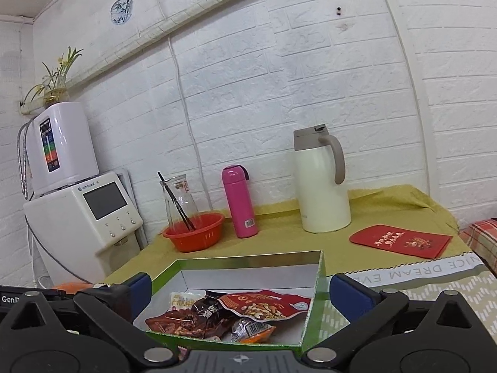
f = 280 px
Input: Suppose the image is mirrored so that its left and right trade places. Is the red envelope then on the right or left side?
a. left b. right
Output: a.
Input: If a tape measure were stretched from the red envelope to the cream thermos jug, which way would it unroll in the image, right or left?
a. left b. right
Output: a.
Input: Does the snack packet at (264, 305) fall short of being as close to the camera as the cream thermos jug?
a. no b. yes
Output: a.
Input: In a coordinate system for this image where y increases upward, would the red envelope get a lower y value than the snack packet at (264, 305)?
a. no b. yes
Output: a.
